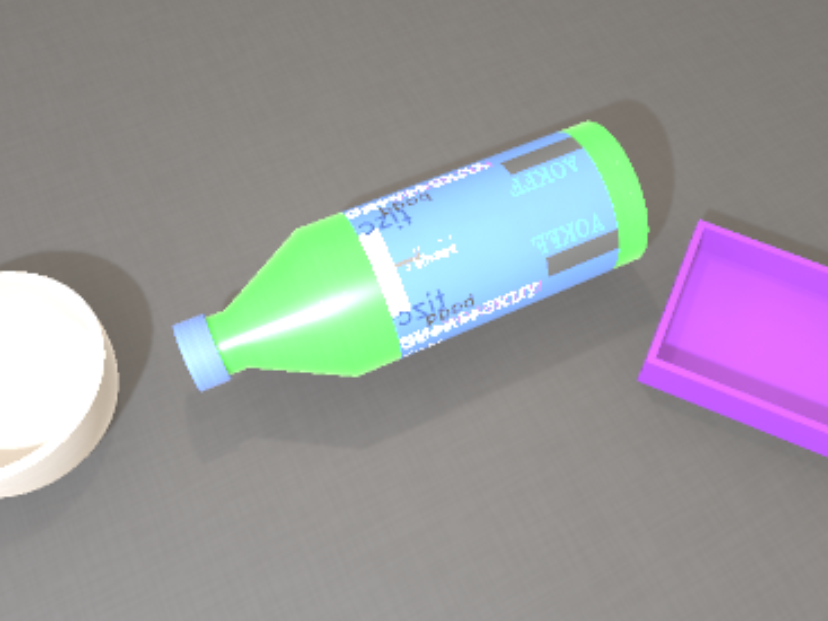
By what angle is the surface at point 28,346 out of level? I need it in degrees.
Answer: 0°
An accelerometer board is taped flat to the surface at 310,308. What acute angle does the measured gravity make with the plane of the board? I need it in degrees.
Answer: 52°
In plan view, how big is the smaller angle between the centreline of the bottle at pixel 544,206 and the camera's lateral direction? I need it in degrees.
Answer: 24°
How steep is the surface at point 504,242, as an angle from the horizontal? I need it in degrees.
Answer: 35°
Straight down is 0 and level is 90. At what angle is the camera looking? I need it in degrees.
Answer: 27°
